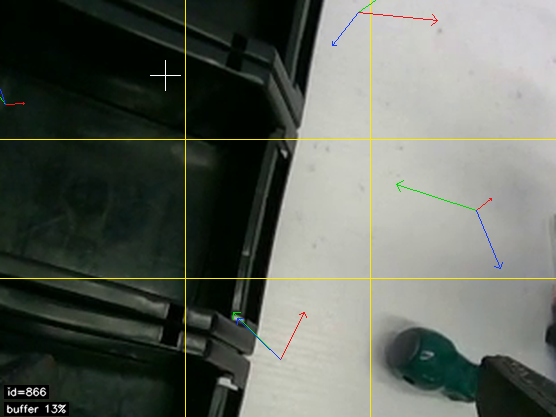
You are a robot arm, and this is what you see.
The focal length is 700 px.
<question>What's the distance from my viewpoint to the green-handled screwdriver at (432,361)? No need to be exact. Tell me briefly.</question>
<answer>Somewhere near 38 cm.</answer>
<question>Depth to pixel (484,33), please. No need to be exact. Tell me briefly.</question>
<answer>It's 48 cm away.</answer>
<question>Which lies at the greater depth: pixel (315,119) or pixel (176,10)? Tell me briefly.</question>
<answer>I think pixel (315,119).</answer>
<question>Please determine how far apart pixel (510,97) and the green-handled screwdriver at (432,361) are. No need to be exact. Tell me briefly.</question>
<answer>That's roughly 20 cm.</answer>
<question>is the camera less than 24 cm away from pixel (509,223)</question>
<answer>no</answer>
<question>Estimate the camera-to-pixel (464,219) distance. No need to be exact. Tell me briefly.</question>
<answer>It's roughly 44 cm from the lens.</answer>
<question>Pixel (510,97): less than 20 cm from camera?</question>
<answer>no</answer>
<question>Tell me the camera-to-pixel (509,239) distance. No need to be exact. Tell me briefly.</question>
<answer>The camera is 46 cm from pixel (509,239).</answer>
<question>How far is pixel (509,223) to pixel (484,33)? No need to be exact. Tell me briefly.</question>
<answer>Straight line: 13 cm.</answer>
